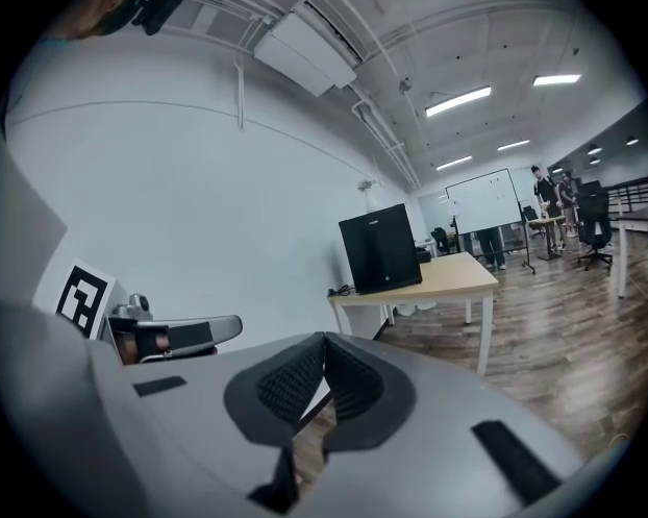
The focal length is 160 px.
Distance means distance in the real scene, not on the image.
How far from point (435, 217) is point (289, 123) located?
521.9 centimetres

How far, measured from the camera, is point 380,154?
3.334 metres

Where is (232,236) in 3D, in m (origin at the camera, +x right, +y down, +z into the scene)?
(-0.474, -0.118, 0.748)

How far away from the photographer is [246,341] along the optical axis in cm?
69.5

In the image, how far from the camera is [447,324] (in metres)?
1.470

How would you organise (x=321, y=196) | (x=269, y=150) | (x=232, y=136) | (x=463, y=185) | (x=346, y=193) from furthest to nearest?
(x=463, y=185), (x=346, y=193), (x=321, y=196), (x=269, y=150), (x=232, y=136)

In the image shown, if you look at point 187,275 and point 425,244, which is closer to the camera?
point 187,275

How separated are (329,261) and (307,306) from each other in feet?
1.372

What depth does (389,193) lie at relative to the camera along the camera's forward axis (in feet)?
10.607

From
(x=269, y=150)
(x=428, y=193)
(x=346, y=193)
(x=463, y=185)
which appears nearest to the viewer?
(x=269, y=150)

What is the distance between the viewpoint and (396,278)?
908 millimetres

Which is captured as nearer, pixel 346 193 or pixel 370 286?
pixel 370 286

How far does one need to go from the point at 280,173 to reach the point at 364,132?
299.5 centimetres

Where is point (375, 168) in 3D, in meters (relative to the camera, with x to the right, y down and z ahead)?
(1.072, -1.882, 2.911)

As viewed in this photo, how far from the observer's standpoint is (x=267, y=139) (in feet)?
3.272

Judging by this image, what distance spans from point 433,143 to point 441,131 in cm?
54.5

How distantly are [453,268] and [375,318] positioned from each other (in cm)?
107.0

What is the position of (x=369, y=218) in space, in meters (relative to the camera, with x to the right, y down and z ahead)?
(0.273, -0.245, 0.911)

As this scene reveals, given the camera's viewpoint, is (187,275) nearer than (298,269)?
Yes

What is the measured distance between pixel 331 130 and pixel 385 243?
6.388 ft

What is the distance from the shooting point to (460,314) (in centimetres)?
153.7

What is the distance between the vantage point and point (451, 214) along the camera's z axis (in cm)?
242.1

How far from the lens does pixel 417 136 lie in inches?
130.29
